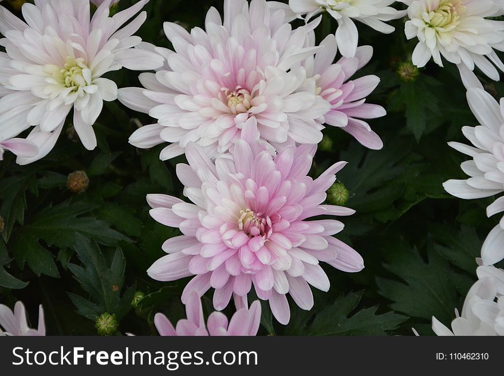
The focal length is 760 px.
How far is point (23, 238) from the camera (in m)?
0.273
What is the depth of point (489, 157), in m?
0.248
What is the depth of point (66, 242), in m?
0.267
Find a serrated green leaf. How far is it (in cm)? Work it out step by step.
Location: (58, 235)
Edges: (13, 251), (102, 221)
Span in pixels = sqrt((102 - 13)^2 + (251 - 221)^2) = 94 px
Physical span ≈ 3.3 cm
Depth = focal length * physical span / span in pixels = 760 * 3.3 / 94 = 26.7 cm
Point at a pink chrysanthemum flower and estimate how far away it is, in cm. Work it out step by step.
Location: (252, 226)
Edges: (150, 210), (360, 257)
Span in pixels = sqrt((360 - 150)^2 + (257 - 210)^2) = 215 px
Physical span ≈ 6.7 cm
Depth = focal length * physical span / span in pixels = 760 * 6.7 / 215 = 23.7 cm
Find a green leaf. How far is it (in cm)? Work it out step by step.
Location: (355, 321)
Edges: (314, 320), (406, 318)
Span in pixels = sqrt((406 - 314)^2 + (320 - 318)^2) = 92 px
Physical span ≈ 3.2 cm
Depth = focal length * physical span / span in pixels = 760 * 3.2 / 92 = 26.4 cm
